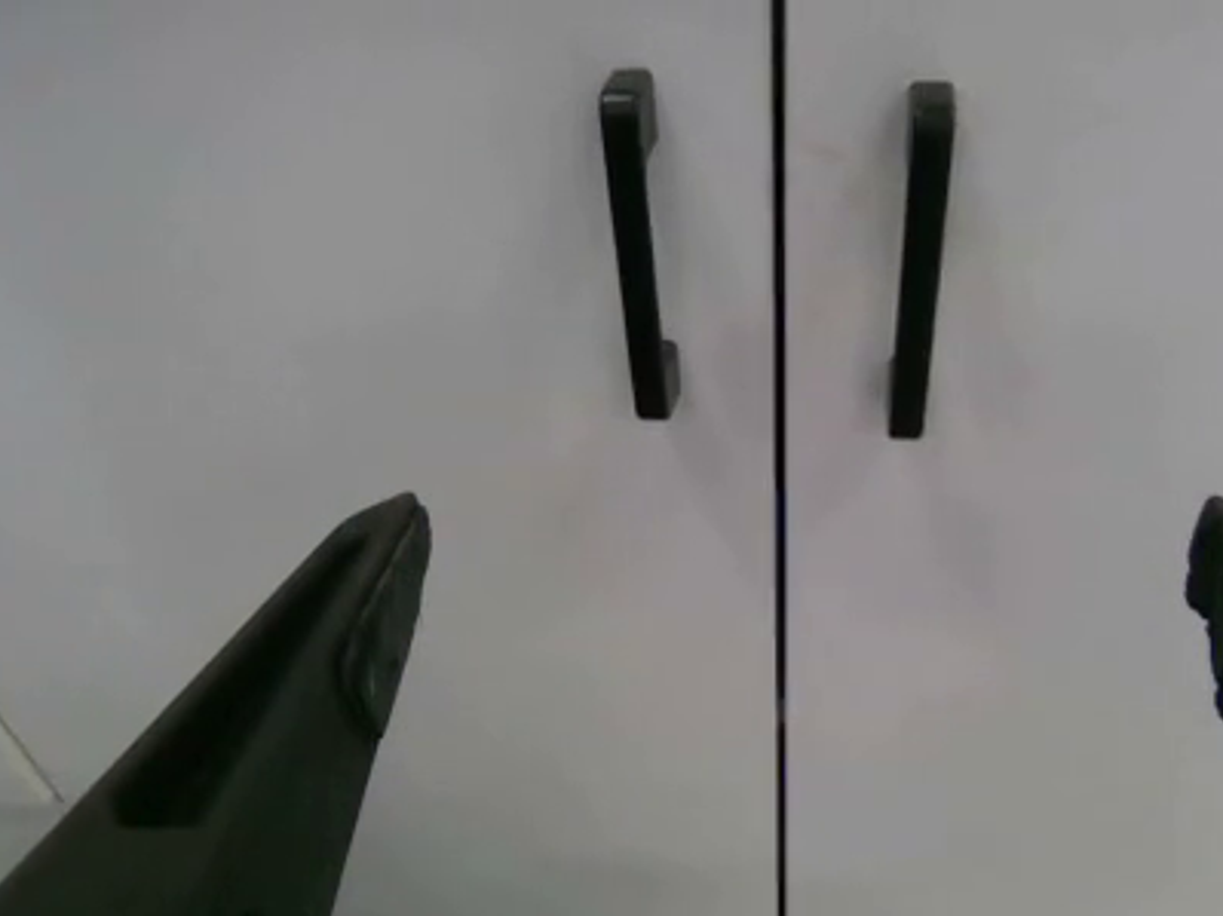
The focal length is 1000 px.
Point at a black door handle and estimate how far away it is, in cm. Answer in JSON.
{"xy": [632, 87], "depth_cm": 23.1}
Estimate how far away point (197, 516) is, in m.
0.363
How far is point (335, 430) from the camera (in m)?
0.326
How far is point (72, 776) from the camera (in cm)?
50.5
